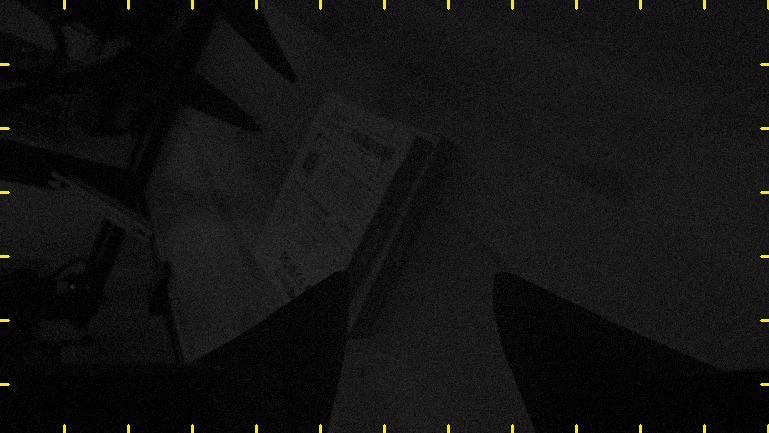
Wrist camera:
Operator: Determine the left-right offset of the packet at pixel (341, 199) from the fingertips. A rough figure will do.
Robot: left: 34 millimetres
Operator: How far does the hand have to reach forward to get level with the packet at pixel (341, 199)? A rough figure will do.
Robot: approximately 95 millimetres
